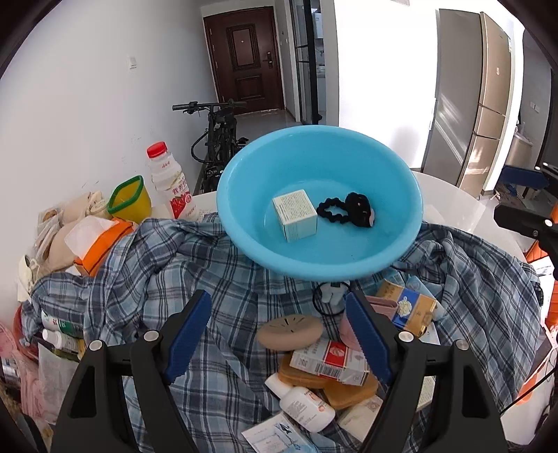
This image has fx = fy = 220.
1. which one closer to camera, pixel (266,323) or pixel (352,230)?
pixel (266,323)
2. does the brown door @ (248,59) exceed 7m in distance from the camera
no
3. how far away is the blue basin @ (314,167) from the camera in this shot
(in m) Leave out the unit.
0.428
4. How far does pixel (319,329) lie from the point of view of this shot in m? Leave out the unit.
0.231
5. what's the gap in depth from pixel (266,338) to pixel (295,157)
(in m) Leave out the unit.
0.181
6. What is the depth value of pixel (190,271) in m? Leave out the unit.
0.292
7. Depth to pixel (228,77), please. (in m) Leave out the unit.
3.127
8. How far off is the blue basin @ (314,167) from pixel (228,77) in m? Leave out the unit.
4.033
